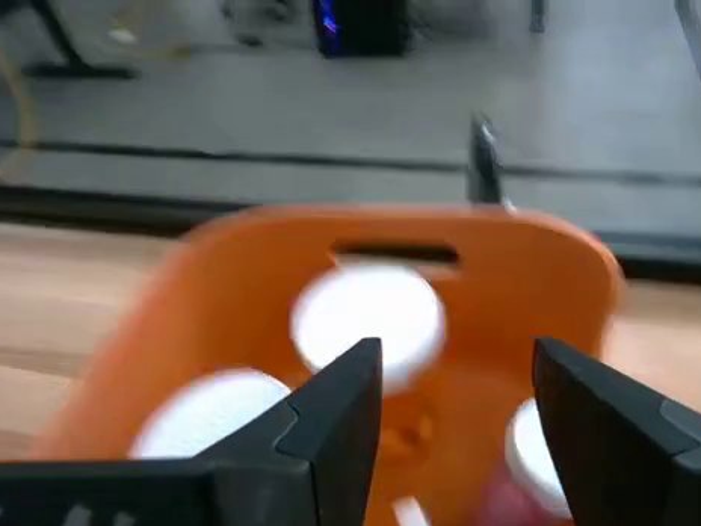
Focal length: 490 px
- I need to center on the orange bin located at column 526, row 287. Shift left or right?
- right
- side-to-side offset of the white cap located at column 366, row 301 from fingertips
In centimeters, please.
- 2.8 cm to the left
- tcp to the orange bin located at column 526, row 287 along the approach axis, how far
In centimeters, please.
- about 6.7 cm
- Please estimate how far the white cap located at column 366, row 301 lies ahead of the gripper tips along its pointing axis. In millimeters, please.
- about 56 mm
